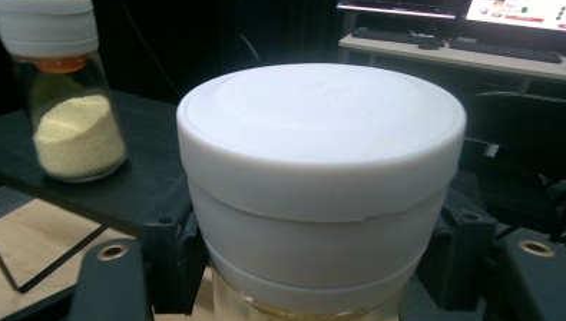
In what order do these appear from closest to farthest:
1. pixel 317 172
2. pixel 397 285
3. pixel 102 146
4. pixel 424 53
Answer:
pixel 317 172, pixel 397 285, pixel 102 146, pixel 424 53

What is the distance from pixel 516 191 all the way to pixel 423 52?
0.95 m

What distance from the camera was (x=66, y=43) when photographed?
19.3 centimetres

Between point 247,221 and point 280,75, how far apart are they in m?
0.04

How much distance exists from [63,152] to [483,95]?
3.422 ft

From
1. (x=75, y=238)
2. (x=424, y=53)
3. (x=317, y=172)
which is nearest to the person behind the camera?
(x=317, y=172)

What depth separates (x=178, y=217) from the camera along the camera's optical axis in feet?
0.23

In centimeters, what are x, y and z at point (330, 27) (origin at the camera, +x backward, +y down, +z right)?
(-241.0, -101.8, 36.1)

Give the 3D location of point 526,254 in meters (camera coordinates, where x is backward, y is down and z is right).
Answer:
(-0.062, 0.018, 0.048)

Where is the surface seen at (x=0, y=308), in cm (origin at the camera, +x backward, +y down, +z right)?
(-32.7, 16.1, -30.7)

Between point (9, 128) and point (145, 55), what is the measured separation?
1.23 m

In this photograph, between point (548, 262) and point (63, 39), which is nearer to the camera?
point (548, 262)

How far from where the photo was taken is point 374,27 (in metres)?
2.25

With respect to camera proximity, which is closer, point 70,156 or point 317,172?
point 317,172

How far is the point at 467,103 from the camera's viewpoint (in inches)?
38.27

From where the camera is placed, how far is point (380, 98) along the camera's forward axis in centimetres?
6.7

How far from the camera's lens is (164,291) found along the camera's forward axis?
71 millimetres

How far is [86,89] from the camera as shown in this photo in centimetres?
22.1

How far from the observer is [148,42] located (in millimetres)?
1379

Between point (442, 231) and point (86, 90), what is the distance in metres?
0.24

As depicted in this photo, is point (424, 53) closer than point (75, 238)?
No

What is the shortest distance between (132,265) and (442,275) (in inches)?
2.77

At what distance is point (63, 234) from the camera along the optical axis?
1.397 feet
